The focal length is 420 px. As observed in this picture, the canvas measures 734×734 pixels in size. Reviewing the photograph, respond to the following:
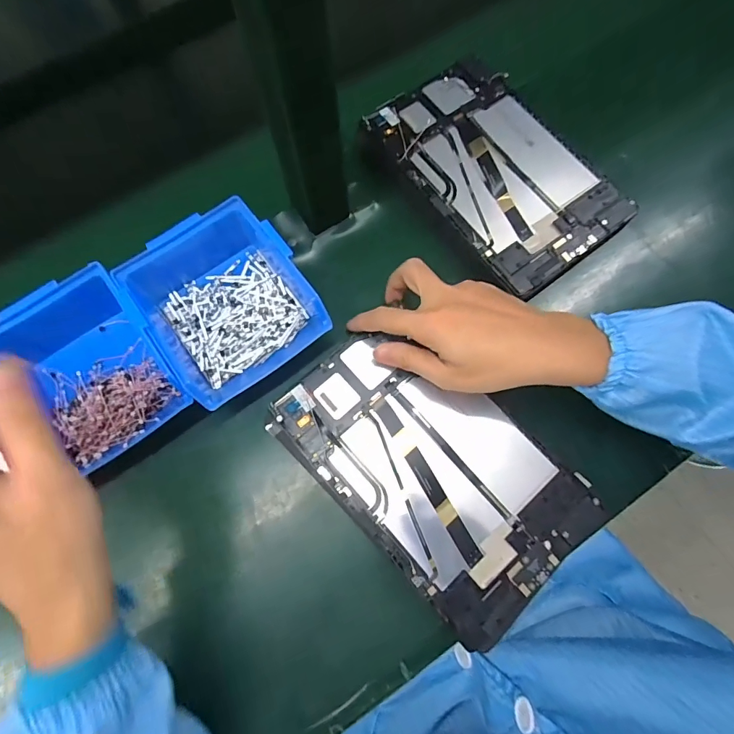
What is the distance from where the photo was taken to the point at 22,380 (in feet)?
0.709

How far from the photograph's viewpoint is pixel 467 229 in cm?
38.1

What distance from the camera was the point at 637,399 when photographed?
0.912 feet

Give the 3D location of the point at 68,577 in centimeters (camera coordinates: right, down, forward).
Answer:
(-14.6, 10.3, 20.3)

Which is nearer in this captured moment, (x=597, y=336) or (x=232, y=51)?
(x=597, y=336)

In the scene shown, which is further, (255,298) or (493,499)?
(255,298)

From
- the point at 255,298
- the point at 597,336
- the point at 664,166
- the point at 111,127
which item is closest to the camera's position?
the point at 597,336

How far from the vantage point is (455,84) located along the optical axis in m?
0.425

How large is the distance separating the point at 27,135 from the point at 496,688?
819mm

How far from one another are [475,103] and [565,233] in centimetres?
16.8

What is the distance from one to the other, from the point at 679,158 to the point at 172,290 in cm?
61.3

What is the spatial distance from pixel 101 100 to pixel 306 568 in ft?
2.208

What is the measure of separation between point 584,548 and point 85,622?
0.443 metres

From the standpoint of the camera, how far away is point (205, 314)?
0.379 metres

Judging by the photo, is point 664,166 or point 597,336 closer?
point 597,336

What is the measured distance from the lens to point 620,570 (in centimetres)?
43.6

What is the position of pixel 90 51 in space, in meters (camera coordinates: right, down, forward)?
(-0.369, -0.420, 0.554)

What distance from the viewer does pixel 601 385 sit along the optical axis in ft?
0.922

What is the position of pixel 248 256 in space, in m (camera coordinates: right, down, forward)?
(-0.113, -0.106, 0.398)

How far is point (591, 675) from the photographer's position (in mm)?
271

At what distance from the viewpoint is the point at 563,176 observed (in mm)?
398

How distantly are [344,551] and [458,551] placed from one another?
0.089 m

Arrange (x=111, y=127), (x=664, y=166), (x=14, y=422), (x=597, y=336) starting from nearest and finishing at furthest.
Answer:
(x=14, y=422), (x=597, y=336), (x=664, y=166), (x=111, y=127)
